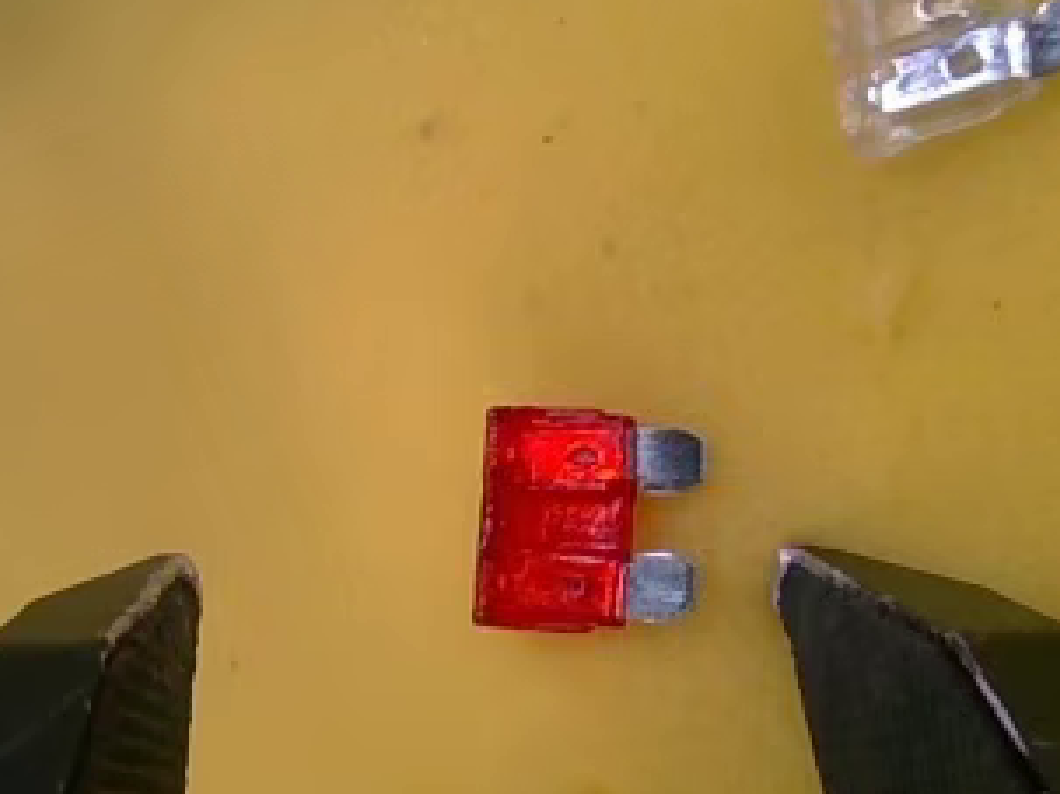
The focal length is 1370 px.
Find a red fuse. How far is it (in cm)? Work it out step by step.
Position in the image: (568, 473)
Edge pixels: (583, 630), (596, 413)
Apparent size = √((596 - 583)² + (630 - 413)²) = 217 px
True size ≈ 1.8 cm
Depth = focal length × true size / apparent size = 1370 × 1.8 / 217 = 11.4 cm
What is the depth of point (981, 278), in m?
0.096
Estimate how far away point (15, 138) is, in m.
0.180
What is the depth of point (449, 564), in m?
0.124
